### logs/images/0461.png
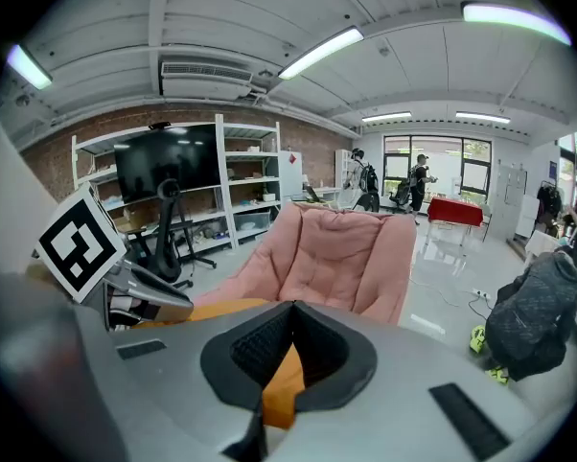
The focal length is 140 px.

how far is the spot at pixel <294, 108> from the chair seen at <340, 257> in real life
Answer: 3.31 metres.
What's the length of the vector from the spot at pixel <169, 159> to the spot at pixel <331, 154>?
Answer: 4.21 metres.
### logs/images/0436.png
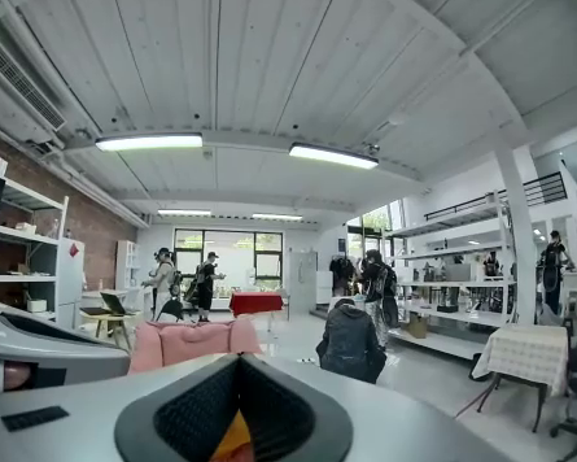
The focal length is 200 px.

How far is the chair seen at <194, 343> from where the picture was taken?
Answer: 0.80 metres.
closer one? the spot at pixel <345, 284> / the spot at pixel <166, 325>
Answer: The spot at pixel <166, 325>.
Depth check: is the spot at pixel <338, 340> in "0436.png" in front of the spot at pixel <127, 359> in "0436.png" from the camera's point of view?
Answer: No.
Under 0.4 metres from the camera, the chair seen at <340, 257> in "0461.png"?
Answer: No.
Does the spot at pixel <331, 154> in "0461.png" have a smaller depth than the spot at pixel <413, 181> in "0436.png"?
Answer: No.
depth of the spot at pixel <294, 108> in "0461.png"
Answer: 2.52 metres.
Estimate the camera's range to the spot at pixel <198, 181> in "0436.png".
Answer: 3.48 metres.
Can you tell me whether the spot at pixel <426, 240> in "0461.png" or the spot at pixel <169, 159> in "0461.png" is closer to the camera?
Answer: The spot at pixel <169, 159> in "0461.png".
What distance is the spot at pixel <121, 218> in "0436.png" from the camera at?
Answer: 3.83 metres.
